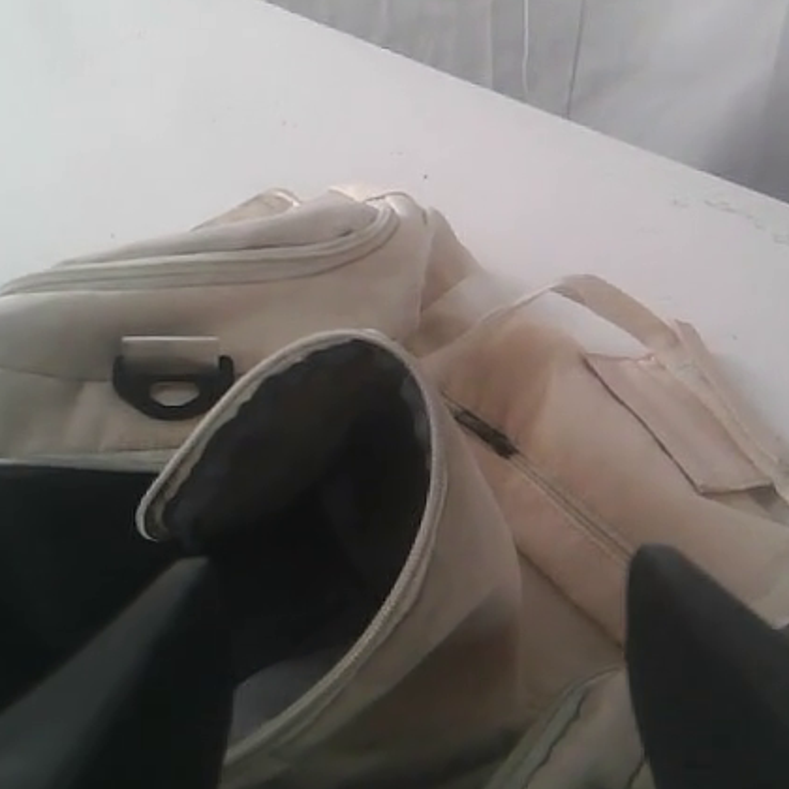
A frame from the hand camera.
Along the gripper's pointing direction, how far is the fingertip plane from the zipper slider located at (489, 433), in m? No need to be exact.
Around 0.36 m to go.
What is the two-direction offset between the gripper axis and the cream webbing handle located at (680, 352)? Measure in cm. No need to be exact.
Move 16 cm right and 10 cm down.
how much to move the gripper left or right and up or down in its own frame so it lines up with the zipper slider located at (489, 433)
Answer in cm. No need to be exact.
You'd move 5 cm right and 13 cm down.
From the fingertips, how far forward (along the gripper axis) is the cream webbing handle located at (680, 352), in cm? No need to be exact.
Roughly 41 cm ahead of the tips.
